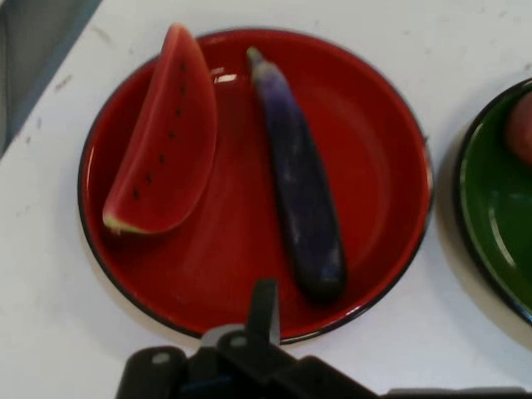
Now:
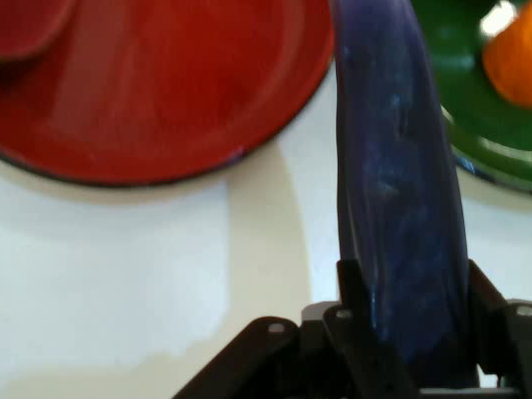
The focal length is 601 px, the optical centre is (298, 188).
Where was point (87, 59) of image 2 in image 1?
[213, 224]
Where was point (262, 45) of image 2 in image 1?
[358, 212]
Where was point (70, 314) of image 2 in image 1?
out of view
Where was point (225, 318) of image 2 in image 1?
out of view
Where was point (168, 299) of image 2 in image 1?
out of view
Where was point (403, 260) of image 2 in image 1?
out of view
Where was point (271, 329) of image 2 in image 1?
on the gripper
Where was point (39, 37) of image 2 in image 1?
[179, 211]
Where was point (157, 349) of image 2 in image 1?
out of view
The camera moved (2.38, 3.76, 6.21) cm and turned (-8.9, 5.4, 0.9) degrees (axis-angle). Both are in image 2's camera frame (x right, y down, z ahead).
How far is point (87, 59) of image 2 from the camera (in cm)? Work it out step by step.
Same point in image 1: (213, 224)
Lens distortion: small
With the camera's turn undone = (213, 224) rotated by (8.9, -5.4, -0.9) degrees = (154, 132)
Shift in y = 132 − 59 = 73 px
Pixels from centre = 132 − 188 = -56 px
Depth = (focal length × move down − pixels from centre × move ahead) ÷ shift = (601 × 3.76 − (-56) × 6.21) ÷ 73 = (2259.76 − (-347.76)) ÷ 73 = 2607.52 ÷ 73 = 35.7 cm
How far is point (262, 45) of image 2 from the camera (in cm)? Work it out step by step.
Same point in image 1: (358, 212)
Lens distortion: small
With the camera's turn undone = (358, 212) rotated by (8.9, -5.4, -0.9) degrees = (301, 118)
Shift in y = 118 − 45 = 73 px
Pixels from centre = 118 − 188 = -70 px
Depth = (focal length × move down − pixels from centre × move ahead) ÷ shift = (601 × 3.76 − (-70) × 6.21) ÷ 73 = (2259.76 − (-434.7)) ÷ 73 = 2694.46 ÷ 73 = 36.9 cm
